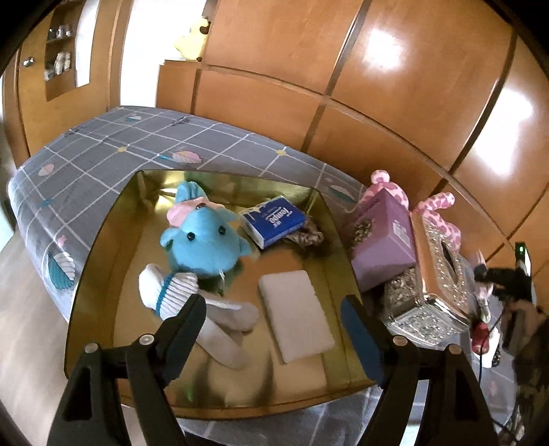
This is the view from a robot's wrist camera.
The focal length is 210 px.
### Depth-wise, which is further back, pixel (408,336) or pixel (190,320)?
pixel (408,336)

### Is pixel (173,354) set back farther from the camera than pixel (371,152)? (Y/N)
N.

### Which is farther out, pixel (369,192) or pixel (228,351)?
pixel (369,192)

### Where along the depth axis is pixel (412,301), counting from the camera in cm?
18.9

